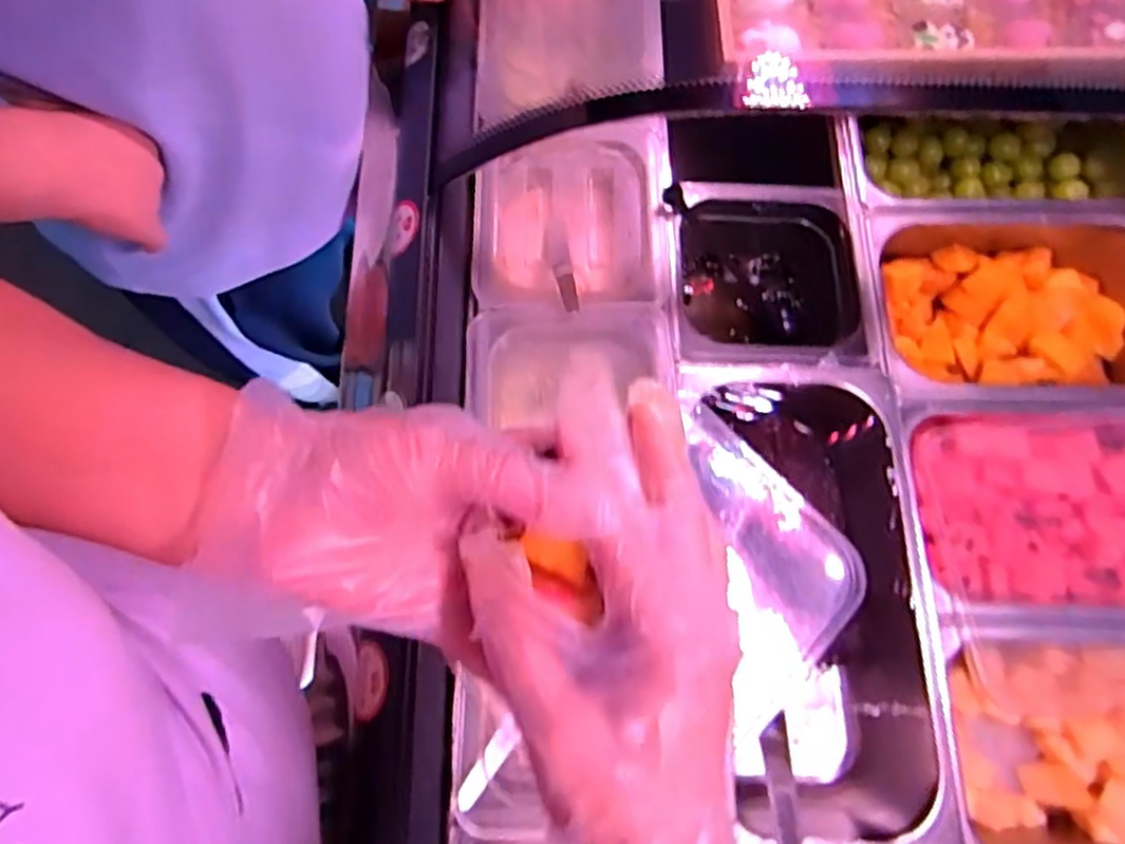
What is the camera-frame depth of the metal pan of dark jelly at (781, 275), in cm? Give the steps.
Edges: (679, 273), (857, 273)
Physical size across the view ≈ 15.6 cm
Size in the image = 857 - 679 = 178 px
Focal length ≈ 760 px
Depth = focal length * physical size / size in the image = 760 * 15.6 / 178 = 66.6 cm
